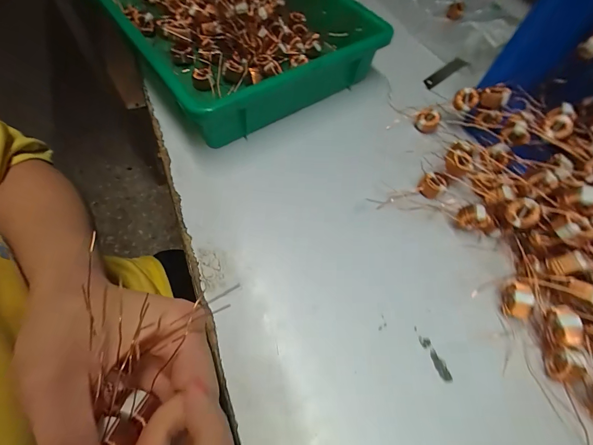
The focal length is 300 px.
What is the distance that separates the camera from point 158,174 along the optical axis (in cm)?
113.6

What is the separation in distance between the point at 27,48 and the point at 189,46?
63.75 inches

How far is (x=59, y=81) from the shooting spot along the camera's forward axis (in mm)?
1422

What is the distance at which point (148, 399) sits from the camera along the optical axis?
15.0 cm

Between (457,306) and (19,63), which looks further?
(19,63)

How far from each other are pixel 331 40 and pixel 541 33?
0.672 feet

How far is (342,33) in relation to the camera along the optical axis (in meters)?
0.34

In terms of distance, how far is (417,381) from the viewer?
0.22 m

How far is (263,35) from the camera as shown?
14.69 inches

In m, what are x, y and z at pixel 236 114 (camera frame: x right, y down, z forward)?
(-0.054, -0.097, 0.272)

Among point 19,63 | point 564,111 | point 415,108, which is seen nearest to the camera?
point 564,111

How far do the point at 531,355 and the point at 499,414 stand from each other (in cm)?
5.4

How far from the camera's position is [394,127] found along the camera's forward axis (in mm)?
337

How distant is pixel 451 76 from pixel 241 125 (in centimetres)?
28.9

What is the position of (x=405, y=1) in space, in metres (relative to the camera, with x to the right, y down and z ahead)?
(0.176, -0.357, 0.487)

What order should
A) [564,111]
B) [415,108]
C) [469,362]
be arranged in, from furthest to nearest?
[415,108]
[564,111]
[469,362]

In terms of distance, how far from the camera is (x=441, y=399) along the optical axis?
212 millimetres

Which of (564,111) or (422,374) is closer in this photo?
(422,374)

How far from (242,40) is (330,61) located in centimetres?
11.6

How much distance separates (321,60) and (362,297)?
22.5 centimetres

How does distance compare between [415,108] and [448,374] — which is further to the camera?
[415,108]

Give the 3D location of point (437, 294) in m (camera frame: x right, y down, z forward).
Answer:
(0.116, 0.059, 0.248)

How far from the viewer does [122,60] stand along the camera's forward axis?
2.406 ft
